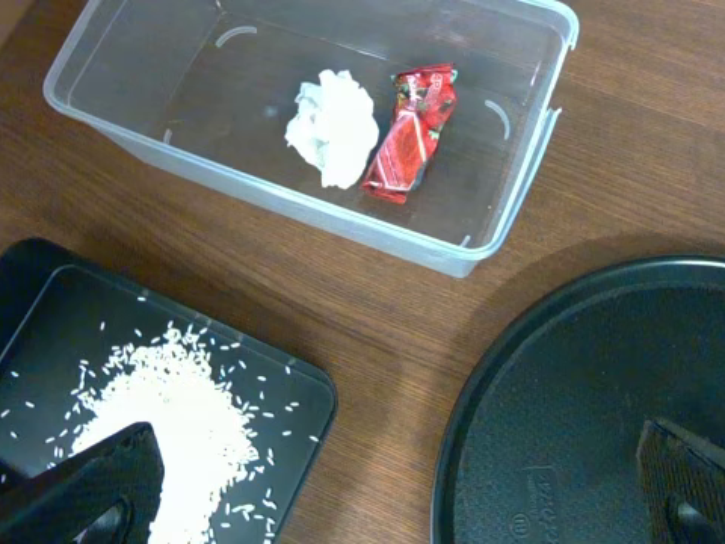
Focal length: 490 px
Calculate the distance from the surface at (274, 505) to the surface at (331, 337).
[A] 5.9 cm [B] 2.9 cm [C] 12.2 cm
C
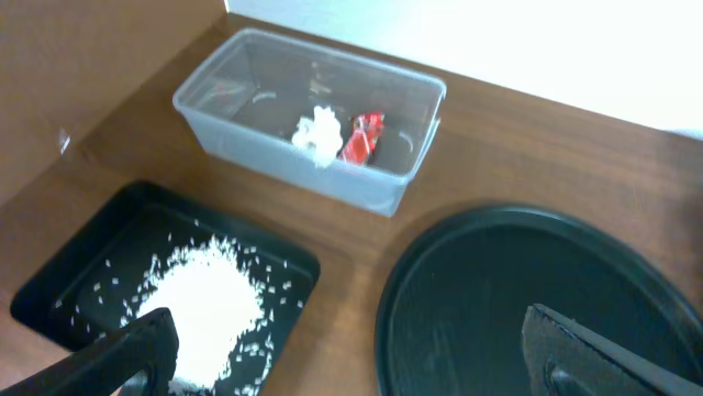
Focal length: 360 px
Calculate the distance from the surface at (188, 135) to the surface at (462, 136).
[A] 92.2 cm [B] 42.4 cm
B
